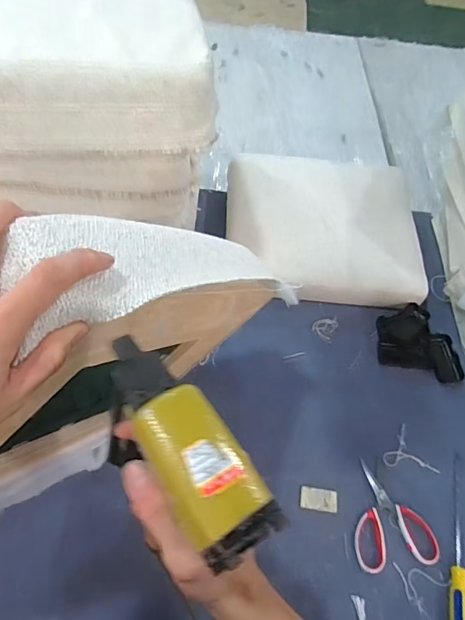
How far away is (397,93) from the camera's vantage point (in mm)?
1848

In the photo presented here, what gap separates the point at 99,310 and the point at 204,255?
0.188 metres

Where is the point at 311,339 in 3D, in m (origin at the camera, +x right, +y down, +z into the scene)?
(0.168, 0.062, 0.949)

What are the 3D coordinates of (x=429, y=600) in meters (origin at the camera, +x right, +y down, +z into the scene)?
(0.307, 0.452, 0.696)

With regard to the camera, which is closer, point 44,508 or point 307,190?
point 44,508

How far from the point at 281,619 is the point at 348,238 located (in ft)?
2.745

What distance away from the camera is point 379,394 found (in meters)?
0.896

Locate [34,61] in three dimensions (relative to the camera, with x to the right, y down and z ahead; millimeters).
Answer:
(-239, -300, 540)

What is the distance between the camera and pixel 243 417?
848 millimetres

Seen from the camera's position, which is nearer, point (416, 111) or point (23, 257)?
point (23, 257)

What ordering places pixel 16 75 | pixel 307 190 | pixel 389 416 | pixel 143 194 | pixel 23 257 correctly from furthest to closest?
1. pixel 307 190
2. pixel 389 416
3. pixel 143 194
4. pixel 16 75
5. pixel 23 257

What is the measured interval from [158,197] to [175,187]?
0.033m

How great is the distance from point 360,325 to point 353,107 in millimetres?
1115

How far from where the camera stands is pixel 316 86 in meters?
1.795

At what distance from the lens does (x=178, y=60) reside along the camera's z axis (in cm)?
58.6

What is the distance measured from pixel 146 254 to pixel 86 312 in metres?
0.091

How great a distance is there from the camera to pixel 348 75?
189.5 centimetres

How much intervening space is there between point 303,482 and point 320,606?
185 mm

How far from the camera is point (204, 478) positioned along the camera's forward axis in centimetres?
23.0

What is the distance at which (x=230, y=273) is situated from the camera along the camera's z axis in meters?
0.465

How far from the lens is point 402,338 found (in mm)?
950

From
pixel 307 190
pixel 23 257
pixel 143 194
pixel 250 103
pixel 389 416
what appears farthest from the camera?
pixel 250 103
